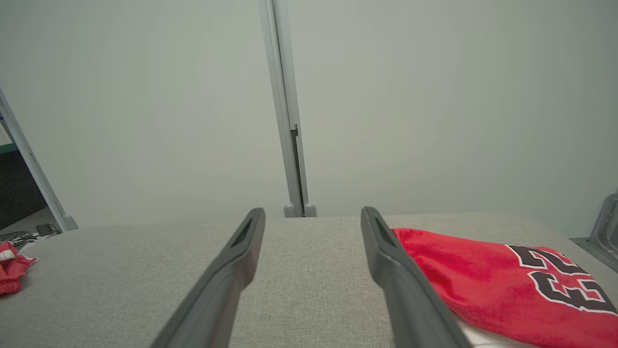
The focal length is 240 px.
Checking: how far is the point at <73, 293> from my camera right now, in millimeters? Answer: 312
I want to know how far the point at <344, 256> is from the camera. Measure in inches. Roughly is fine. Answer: 13
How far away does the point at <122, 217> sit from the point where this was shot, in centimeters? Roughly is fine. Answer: 92
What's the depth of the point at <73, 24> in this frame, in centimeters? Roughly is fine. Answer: 65
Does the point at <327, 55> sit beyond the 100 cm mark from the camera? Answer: No
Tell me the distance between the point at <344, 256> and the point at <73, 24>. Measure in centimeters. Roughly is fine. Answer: 99
